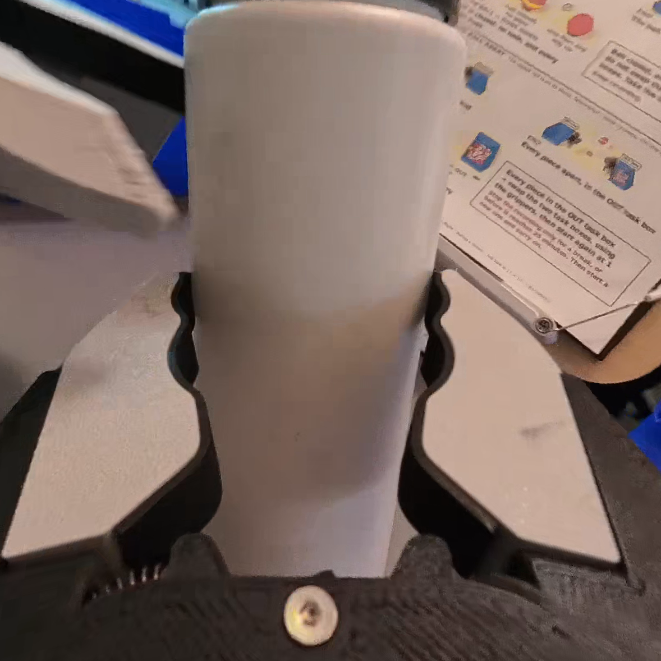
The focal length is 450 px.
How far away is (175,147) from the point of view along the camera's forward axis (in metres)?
0.35

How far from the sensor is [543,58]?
352 mm

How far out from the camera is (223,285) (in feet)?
0.36

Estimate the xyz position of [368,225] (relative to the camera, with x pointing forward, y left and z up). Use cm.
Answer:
(10.0, -0.8, 2.5)

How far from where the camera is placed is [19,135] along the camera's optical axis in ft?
0.21

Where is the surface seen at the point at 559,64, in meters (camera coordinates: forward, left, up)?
(0.350, -0.180, 0.214)

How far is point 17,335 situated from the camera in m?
0.23

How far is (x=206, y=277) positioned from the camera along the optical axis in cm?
11.4

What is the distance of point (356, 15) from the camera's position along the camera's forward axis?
0.08 m

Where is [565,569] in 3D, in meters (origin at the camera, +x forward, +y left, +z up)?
(0.062, -0.030, -0.030)

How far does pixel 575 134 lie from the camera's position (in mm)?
346

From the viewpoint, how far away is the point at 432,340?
103mm
